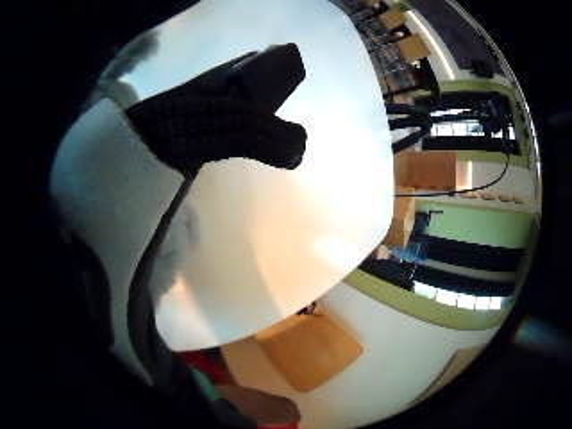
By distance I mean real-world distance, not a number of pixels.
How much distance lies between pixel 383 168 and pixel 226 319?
13.17 inches

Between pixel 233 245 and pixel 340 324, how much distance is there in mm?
1000

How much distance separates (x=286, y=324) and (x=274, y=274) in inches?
25.62

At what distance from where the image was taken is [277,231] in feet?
0.388

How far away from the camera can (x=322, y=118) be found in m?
0.127

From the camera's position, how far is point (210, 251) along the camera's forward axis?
0.089 metres

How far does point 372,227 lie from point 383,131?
0.649 feet

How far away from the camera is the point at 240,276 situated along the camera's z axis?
105 mm

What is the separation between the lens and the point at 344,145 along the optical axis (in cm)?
15.0

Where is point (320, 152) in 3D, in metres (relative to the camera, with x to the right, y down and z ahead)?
(0.031, -0.055, 0.132)

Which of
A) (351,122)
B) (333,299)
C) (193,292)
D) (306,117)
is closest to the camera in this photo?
(193,292)

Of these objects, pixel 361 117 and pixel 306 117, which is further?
pixel 361 117

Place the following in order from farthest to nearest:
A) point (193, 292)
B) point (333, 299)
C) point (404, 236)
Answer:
point (404, 236) → point (333, 299) → point (193, 292)

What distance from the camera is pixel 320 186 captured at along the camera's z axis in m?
0.138

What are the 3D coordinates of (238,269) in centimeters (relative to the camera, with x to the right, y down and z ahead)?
(-4.4, 5.4, 10.4)

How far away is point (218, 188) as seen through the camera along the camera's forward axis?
0.289 feet

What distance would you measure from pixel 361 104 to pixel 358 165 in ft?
0.361

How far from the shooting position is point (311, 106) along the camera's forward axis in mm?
118

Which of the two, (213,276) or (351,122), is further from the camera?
(351,122)

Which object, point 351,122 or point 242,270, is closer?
point 242,270

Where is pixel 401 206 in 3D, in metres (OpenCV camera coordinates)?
(1.226, 0.005, 1.222)

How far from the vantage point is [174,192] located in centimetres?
6.8

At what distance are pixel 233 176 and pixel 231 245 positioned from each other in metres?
0.053
